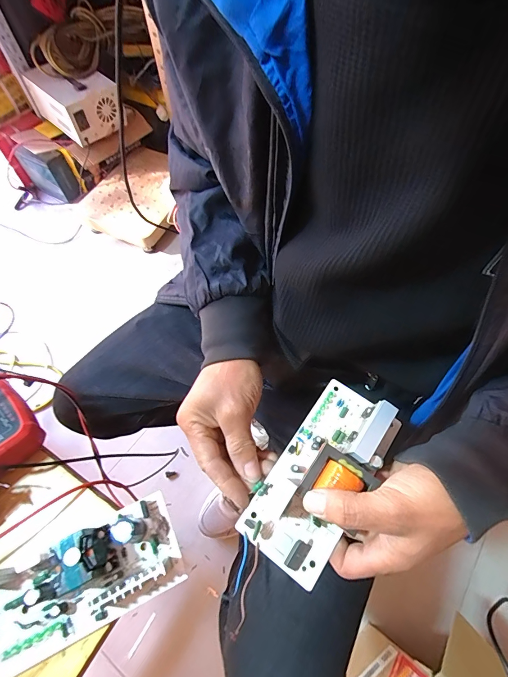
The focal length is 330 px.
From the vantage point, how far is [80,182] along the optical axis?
3.920ft

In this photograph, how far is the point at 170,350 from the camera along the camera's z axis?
1.606 feet

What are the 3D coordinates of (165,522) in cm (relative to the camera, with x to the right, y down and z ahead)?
(-7.6, 15.8, 28.5)

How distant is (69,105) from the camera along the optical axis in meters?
0.997

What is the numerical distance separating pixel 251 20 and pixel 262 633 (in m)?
0.452

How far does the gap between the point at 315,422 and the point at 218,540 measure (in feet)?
1.821

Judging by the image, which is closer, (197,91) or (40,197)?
(197,91)

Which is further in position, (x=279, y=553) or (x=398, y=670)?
(x=398, y=670)

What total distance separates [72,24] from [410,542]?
1556mm

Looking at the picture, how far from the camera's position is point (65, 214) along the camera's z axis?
1205 mm

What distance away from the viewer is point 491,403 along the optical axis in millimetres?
256

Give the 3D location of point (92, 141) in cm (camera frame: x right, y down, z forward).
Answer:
(-54.7, -66.5, 112.3)

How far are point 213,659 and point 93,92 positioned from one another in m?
1.544

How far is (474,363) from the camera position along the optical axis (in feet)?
0.850

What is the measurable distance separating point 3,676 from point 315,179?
1.373 ft

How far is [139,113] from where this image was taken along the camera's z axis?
1236 mm

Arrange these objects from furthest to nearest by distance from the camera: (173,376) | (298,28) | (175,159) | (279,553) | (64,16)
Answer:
(64,16) → (173,376) → (175,159) → (279,553) → (298,28)

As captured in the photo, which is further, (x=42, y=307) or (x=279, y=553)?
(x=42, y=307)

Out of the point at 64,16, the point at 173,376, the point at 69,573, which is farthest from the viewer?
the point at 64,16

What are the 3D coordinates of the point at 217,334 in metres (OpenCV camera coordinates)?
(-0.037, -0.003, 0.332)

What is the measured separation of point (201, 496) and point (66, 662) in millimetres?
580

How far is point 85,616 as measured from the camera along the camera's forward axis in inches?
10.10

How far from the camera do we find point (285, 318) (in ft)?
1.005
